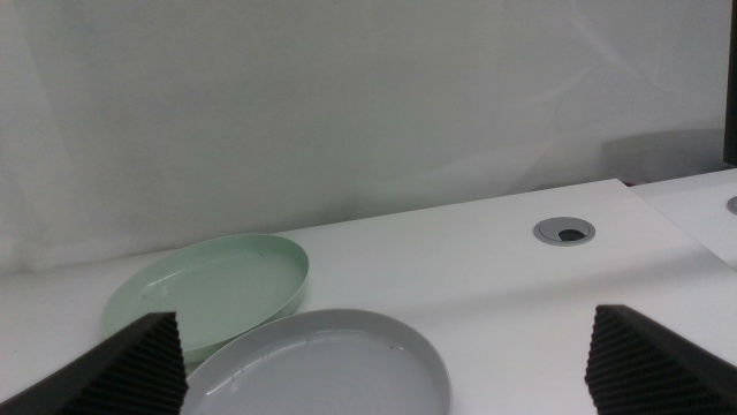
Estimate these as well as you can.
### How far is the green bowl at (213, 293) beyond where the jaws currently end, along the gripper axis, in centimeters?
35.1 centimeters

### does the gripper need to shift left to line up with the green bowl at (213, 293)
Yep

